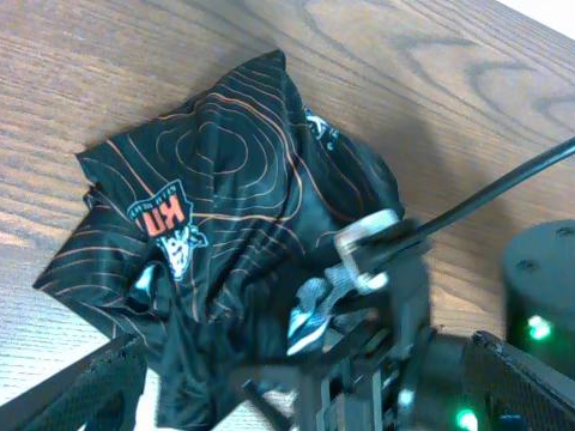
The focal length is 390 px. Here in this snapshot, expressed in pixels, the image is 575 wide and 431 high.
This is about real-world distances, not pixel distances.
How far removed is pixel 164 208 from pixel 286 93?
0.410ft

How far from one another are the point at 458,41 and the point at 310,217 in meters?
0.275

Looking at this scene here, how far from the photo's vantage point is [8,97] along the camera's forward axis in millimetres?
274

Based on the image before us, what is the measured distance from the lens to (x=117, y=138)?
272 millimetres

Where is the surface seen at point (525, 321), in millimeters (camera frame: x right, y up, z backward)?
(86, -38, -136)

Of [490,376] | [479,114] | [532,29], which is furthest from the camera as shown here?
[532,29]

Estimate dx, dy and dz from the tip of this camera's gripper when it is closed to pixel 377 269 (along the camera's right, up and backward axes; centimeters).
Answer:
(4.6, 0.4, -11.7)

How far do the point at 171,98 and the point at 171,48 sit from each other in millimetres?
41

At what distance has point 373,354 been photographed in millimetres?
192

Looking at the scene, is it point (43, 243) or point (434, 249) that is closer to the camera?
point (43, 243)

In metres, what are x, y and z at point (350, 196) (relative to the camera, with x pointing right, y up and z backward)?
(0.050, 0.015, -0.308)

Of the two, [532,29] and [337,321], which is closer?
[337,321]

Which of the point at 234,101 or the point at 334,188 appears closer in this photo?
the point at 234,101

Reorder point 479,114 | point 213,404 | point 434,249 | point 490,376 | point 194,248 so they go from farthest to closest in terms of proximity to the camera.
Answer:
point 479,114 → point 434,249 → point 213,404 → point 194,248 → point 490,376

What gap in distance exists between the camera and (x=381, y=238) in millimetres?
214

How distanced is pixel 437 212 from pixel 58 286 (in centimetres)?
32.7

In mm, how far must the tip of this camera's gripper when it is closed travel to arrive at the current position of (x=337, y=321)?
186

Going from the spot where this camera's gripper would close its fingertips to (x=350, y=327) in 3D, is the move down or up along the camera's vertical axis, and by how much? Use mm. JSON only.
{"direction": "down", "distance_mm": 40}

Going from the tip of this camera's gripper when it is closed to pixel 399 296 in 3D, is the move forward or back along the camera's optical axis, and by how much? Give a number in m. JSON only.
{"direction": "forward", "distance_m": 0.111}

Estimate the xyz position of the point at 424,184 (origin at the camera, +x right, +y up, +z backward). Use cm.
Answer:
(13.5, 3.0, -37.7)

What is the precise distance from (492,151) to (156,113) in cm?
34.0

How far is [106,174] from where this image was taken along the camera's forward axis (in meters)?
0.268

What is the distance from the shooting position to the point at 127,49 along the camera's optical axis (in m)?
0.301

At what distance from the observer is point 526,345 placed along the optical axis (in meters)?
0.137

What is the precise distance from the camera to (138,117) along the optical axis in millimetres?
299

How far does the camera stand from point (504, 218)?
0.408 m

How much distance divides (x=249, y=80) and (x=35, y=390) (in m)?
0.260
